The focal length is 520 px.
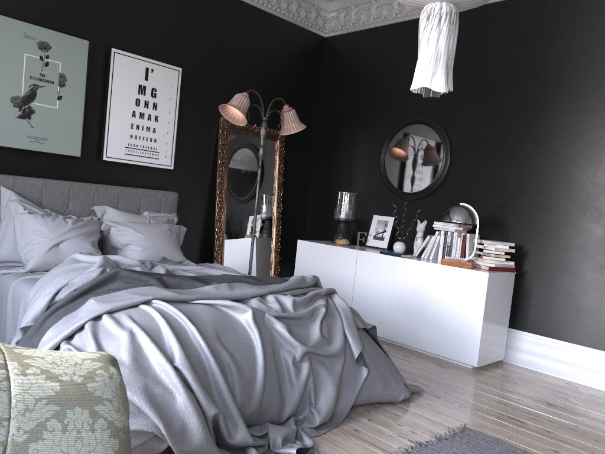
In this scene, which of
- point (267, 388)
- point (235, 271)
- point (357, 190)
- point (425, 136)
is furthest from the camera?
point (357, 190)

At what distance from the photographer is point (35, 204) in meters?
4.49

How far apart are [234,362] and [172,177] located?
3.23 m

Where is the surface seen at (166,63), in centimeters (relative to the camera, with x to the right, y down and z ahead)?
(-138, -176, 531)

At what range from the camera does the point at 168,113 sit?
5398mm

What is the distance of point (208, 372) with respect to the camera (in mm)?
2659

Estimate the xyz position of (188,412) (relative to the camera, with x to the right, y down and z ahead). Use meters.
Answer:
(-0.53, 0.81, 2.43)

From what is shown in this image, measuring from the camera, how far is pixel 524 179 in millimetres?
5004

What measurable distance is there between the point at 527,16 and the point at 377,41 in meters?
1.81

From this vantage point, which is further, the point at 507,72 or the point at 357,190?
the point at 357,190

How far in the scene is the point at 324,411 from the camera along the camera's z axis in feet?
10.2

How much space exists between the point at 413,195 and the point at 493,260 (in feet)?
4.28

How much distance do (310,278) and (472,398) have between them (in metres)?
1.50

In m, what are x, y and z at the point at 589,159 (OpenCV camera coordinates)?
(2.53, -0.69, 4.61)

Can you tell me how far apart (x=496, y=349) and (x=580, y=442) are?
1567mm

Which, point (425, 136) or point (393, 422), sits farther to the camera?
point (425, 136)

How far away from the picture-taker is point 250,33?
6.06 meters

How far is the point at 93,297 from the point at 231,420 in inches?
41.3

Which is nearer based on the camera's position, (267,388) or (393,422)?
(267,388)

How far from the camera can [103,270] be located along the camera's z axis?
3.34 metres

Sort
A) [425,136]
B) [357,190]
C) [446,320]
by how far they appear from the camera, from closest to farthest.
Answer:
[446,320] < [425,136] < [357,190]

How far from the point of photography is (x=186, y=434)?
2407mm

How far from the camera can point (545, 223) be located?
486 centimetres
